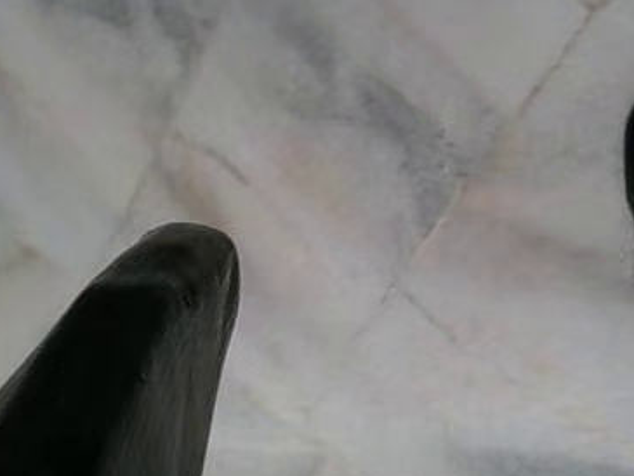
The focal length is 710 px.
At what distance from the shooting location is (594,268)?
57.9 cm

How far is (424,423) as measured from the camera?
2.226ft

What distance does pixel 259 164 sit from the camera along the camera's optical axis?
0.668m

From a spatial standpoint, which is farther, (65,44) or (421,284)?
(65,44)

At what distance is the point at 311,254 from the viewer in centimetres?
67.3

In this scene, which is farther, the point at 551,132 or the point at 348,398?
the point at 348,398

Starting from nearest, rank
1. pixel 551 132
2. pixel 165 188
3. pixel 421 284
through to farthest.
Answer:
pixel 551 132
pixel 421 284
pixel 165 188

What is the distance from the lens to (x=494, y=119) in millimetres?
577

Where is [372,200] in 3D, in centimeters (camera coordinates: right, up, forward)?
(5.1, 3.4, 63.6)

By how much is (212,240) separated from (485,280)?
1.791 ft

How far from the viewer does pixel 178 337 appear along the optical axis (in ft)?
0.253

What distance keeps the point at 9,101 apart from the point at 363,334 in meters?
0.453

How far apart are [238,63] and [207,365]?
1.937 feet

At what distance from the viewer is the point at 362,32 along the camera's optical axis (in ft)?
1.974

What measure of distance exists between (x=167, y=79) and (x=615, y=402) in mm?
511

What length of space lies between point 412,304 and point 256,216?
17.0cm

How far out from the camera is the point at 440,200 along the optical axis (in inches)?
24.07

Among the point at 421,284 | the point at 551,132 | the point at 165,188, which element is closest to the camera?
the point at 551,132

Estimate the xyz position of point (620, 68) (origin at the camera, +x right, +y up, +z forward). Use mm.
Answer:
(242, 135, 533)

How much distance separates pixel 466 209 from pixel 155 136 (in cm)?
31.5

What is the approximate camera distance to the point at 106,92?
72.9 centimetres

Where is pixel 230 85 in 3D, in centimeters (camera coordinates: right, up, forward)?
(-7.9, 14.1, 66.1)

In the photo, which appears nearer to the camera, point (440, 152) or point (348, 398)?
point (440, 152)
